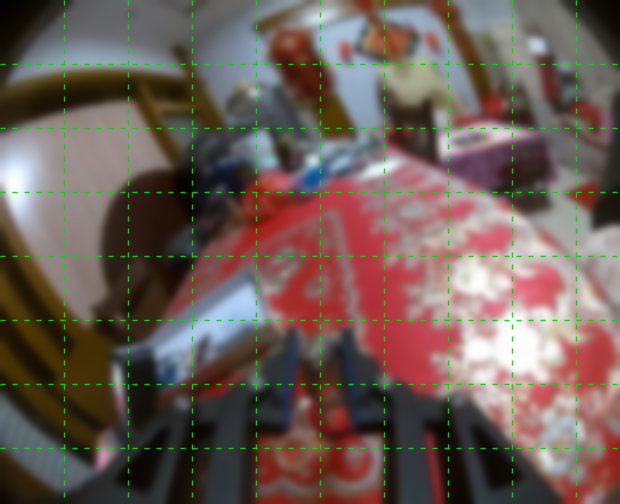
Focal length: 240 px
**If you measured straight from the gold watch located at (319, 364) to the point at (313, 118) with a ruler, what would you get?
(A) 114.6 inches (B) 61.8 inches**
(A) 114.6 inches

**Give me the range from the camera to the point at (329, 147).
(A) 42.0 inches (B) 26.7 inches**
(A) 42.0 inches

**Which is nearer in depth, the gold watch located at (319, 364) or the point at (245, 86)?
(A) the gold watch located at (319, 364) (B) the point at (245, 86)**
(A) the gold watch located at (319, 364)

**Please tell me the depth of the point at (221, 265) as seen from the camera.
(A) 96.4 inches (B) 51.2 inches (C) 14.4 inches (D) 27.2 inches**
(D) 27.2 inches

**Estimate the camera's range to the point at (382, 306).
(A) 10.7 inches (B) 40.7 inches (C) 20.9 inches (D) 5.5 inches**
(A) 10.7 inches

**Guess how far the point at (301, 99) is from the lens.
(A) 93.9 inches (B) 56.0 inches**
(A) 93.9 inches

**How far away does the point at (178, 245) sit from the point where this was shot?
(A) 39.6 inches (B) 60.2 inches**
(A) 39.6 inches

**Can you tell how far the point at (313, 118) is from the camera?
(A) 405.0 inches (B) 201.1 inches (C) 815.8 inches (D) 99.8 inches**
(D) 99.8 inches

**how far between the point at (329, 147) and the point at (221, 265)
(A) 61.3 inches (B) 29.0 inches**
(B) 29.0 inches

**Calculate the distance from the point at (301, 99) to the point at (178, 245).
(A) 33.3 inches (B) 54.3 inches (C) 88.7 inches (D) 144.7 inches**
(C) 88.7 inches

